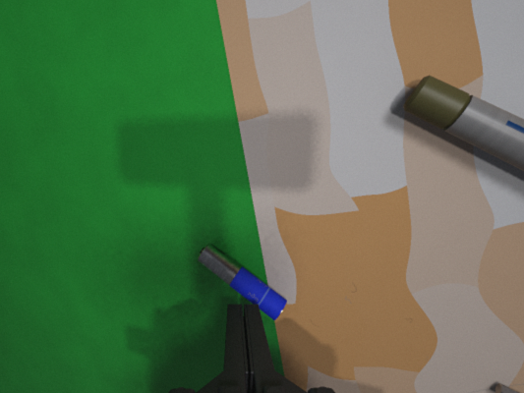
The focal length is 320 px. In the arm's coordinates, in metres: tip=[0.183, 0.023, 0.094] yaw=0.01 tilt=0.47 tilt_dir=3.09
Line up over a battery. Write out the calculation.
Battery: pixel (242, 281)
Going straight down, the gripper lands at: (256, 303)
Error right in the picture ≈ -0.003 m
Error up in the picture ≈ 0.017 m
Picture right, in the arm's axes = (cos(yaw), sin(yaw)) = (cos(0.01), sin(0.01)) = (1.000, 0.010)
Picture up, in the arm's axes = (-sin(yaw), cos(yaw)) = (-0.010, 1.000)
Move = error right * picture right + error up * picture up = -0.003 * (1.000, 0.010) + 0.017 * (-0.010, 1.000) = (-0.003, 0.017) m
New position = tip + move = (0.183, 0.023) + (-0.003, 0.017) = (0.180, 0.040) m
Distance to move = sqrt((-0.003)^2 + 0.017^2) = 0.017 m
Already lined up (within 0.02 m)? 0.017 < 0.02, so yes
